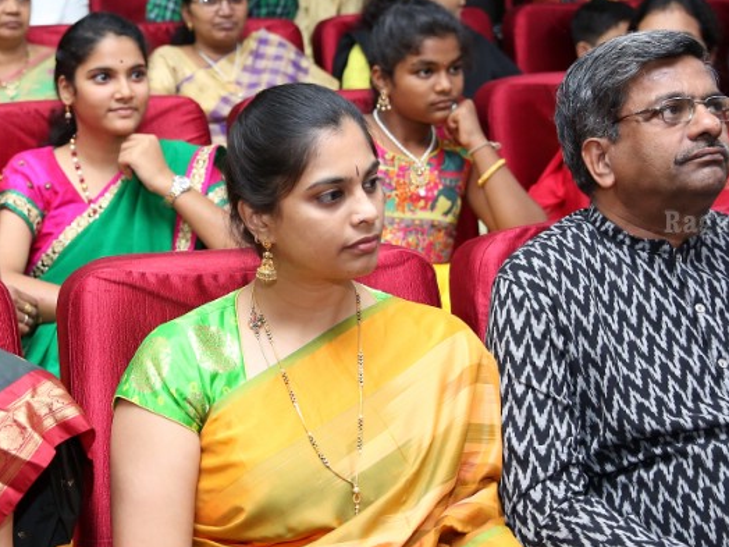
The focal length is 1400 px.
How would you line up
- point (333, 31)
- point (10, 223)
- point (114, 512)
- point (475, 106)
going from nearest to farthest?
point (114, 512) < point (10, 223) < point (475, 106) < point (333, 31)

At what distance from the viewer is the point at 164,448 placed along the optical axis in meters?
1.52

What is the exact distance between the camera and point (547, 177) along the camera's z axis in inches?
104

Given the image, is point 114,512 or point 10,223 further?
point 10,223

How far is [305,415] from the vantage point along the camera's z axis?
158 cm

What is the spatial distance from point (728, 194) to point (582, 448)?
1.30m

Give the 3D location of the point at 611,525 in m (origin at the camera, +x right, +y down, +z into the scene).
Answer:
(0.26, 0.27, 1.56)

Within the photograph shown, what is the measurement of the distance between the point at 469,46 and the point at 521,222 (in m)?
0.44

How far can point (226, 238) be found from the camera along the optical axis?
221cm

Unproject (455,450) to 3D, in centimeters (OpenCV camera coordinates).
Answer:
(10, 20, 162)

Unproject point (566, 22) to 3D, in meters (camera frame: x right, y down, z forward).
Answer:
(0.52, -0.65, 3.69)

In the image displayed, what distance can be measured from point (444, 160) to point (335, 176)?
3.59 ft

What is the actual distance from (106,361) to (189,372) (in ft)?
0.66

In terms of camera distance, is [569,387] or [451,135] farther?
[451,135]

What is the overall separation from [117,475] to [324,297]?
1.03 feet

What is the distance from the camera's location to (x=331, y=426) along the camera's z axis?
159cm

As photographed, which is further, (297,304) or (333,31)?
(333,31)

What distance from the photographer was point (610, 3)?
347 centimetres

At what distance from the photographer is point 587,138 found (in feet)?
5.81

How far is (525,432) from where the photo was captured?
161 centimetres

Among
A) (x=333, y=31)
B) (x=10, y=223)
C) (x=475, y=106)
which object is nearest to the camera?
(x=10, y=223)

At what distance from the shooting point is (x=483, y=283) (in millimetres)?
1834

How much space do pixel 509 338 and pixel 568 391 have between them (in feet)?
0.29
